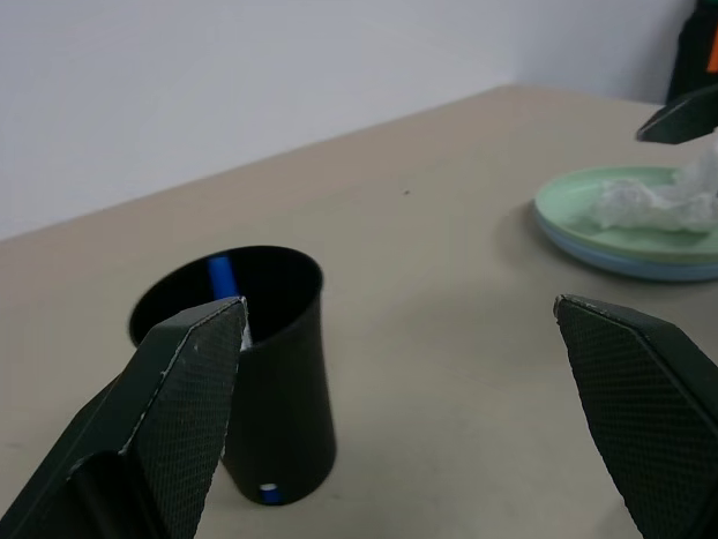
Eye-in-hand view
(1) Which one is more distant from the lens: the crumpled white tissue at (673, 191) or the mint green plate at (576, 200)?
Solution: The mint green plate, by depth.
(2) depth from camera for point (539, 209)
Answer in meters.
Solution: Roughly 0.394 m.
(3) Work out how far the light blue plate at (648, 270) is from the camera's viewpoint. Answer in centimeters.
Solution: I'd estimate 32.4 cm.
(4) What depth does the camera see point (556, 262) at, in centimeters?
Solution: 37.0 cm from the camera.
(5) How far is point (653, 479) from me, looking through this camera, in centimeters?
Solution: The camera is 6.9 cm from point (653, 479).
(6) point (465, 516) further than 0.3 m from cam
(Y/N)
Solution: N.
